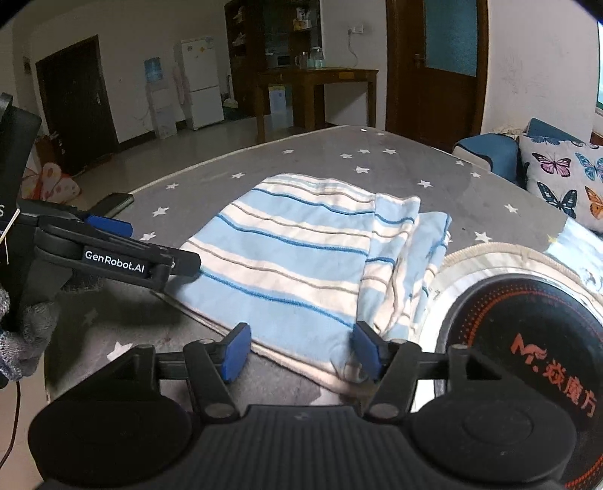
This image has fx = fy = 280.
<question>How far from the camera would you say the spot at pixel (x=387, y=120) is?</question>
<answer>2.11 m</answer>
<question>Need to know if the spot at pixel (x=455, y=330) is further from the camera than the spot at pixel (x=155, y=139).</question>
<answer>no</answer>
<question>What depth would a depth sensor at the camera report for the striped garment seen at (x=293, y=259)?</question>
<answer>0.23 m</answer>
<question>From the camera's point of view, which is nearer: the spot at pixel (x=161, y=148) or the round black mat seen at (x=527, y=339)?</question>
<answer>the round black mat seen at (x=527, y=339)</answer>
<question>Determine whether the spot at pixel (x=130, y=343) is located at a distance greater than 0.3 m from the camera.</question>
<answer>no</answer>
